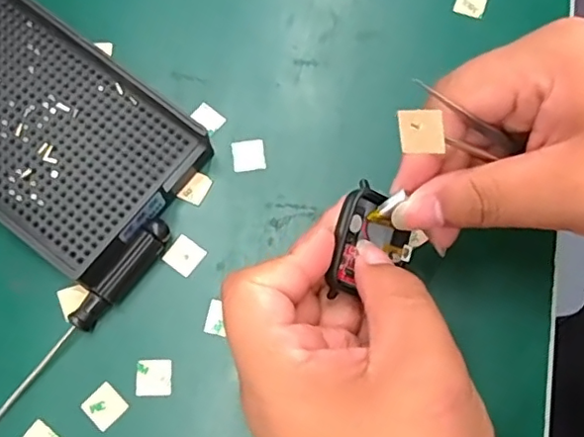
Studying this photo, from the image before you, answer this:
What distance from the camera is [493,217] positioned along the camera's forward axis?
0.217 meters

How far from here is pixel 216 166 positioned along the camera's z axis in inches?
11.26

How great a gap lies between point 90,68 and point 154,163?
0.193 ft

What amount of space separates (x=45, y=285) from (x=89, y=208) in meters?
0.042

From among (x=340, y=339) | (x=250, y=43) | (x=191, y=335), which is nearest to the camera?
(x=340, y=339)

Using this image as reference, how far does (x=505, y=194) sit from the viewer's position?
8.31 inches

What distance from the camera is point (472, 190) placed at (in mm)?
216

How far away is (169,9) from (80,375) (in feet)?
0.630

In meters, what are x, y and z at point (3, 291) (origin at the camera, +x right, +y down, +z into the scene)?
(-0.134, 0.034, 0.264)

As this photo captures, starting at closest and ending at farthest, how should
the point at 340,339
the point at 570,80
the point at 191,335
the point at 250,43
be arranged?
the point at 570,80 < the point at 340,339 < the point at 191,335 < the point at 250,43

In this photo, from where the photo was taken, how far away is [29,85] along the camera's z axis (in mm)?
280

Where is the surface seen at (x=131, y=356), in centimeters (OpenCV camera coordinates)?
(-7.3, 6.2, 25.6)

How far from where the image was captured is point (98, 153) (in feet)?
0.891

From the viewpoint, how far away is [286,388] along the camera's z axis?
187mm

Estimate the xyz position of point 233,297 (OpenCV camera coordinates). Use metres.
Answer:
(-0.021, 0.028, 0.201)

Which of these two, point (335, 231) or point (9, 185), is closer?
point (335, 231)

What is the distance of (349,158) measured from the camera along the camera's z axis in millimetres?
291

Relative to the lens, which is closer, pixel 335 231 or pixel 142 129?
pixel 335 231

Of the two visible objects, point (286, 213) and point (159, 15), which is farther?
point (159, 15)

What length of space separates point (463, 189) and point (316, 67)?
12.0 centimetres

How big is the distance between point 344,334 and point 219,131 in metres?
0.123

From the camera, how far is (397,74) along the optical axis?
30.4cm

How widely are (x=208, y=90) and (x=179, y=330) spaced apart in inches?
4.81
